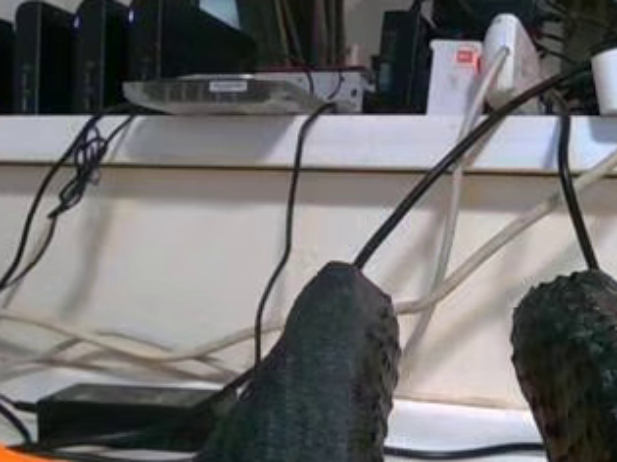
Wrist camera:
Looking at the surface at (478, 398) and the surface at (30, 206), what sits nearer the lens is the surface at (478, 398).
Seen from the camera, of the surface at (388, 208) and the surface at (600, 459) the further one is the surface at (388, 208).
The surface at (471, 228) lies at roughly 54.0 cm from the camera.
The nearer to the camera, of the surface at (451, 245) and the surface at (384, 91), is the surface at (451, 245).
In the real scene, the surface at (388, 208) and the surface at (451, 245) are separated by 8.1 cm, point to point.
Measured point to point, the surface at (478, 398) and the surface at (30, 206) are 40.3 cm apart.
